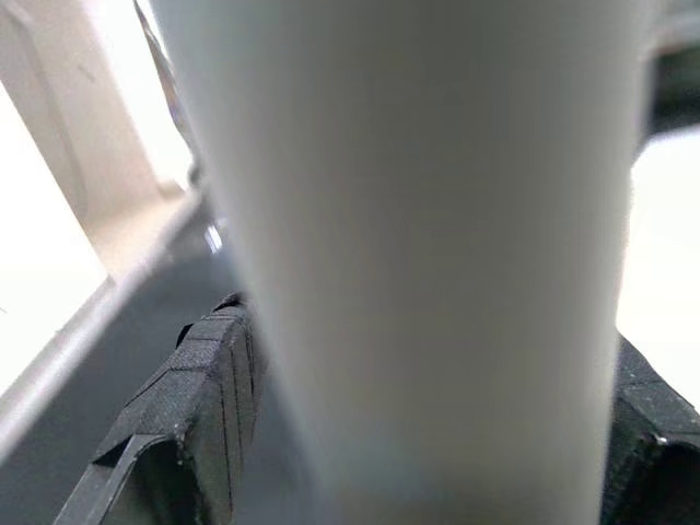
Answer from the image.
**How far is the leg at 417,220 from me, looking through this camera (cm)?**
Maybe 4.1 centimetres.

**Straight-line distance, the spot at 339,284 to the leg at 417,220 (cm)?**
Estimated: 1.1 centimetres.

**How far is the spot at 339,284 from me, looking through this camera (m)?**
It's roughly 0.047 metres from the lens.

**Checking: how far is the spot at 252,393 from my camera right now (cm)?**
Around 8.1 centimetres.

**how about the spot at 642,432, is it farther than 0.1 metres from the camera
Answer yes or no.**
no

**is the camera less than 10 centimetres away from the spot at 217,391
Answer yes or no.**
yes

